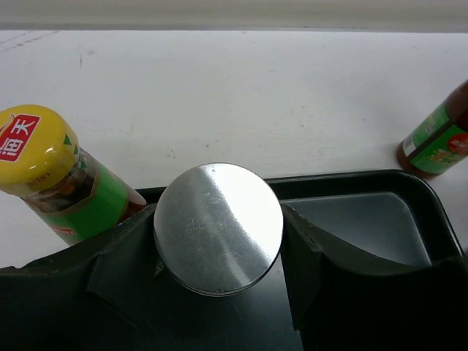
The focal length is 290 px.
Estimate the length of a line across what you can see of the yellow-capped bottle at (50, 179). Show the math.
True span: about 3.1 cm
Endpoints: (26, 204), (82, 148)
Span in pixels = sqrt((82 - 26)^2 + (204 - 148)^2) = 79 px
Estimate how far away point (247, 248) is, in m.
0.119
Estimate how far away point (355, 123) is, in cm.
34.2
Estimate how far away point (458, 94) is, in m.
0.241
